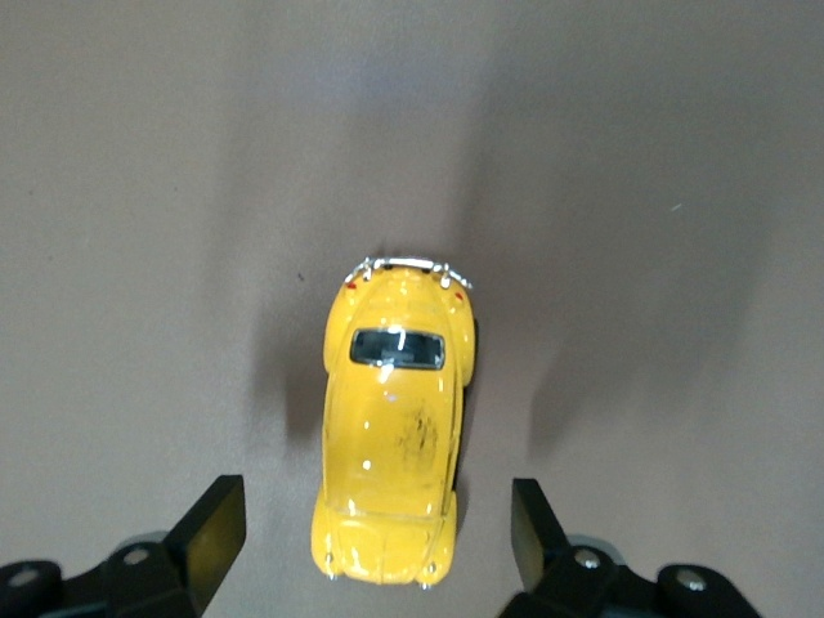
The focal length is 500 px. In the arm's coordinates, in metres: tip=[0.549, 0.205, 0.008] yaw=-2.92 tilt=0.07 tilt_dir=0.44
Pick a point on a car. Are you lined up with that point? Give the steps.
Car: at (393, 444)
Going straight down, the gripper lands at: (382, 492)
Offset right in the image: about 0.007 m
Offset up in the image: about 0.025 m
Image right, in the arm's axes = (cos(yaw), sin(yaw)) = (cos(-2.92), sin(-2.92)) = (-0.976, -0.220)
Image up, in the arm's axes = (-sin(yaw), cos(yaw)) = (0.220, -0.976)
Move = offset right * image right + offset up * image up = 0.007 * (-0.976, -0.220) + 0.025 * (0.220, -0.976) = (-0.001, -0.026) m
New position = tip + move = (0.549, 0.205) + (-0.001, -0.026) = (0.548, 0.179) m
Length of the move = sqrt((-0.001)^2 + (-0.026)^2) = 0.026 m
Lined up (within 0.02 m)? 0.026 >= 0.02, so no
